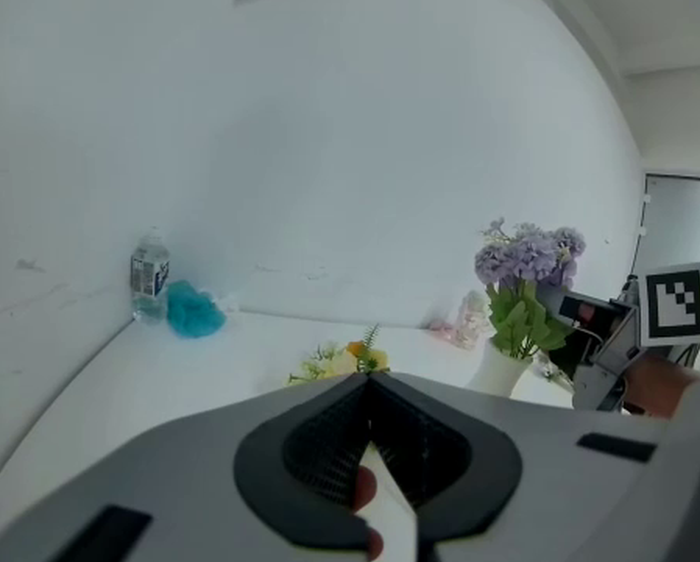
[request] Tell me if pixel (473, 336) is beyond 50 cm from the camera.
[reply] Yes
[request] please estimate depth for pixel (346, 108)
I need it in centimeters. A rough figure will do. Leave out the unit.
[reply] 52
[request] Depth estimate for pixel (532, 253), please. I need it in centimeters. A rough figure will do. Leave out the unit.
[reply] 19
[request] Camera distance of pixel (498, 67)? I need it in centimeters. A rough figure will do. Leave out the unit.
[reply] 56
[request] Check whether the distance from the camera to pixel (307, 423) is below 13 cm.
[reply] Yes
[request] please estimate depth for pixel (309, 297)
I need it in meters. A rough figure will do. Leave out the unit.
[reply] 0.66
